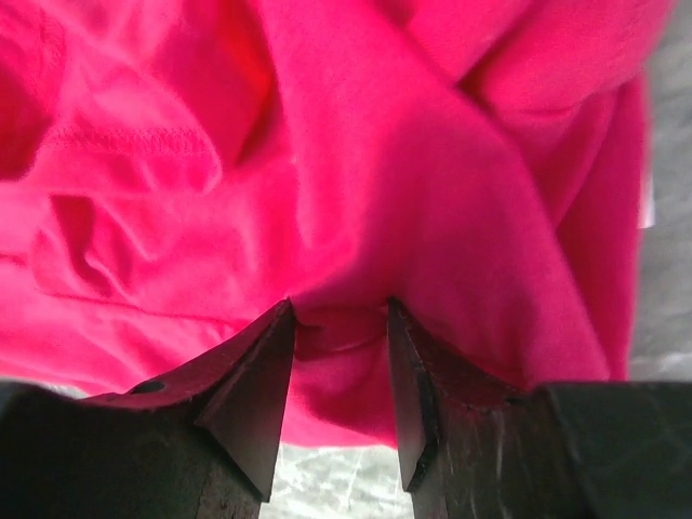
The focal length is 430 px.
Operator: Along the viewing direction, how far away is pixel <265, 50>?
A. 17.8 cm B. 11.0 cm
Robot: B
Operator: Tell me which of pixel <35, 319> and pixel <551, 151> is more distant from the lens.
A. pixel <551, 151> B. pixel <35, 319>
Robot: B
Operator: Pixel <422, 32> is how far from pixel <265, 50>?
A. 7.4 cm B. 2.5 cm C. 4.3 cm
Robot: C
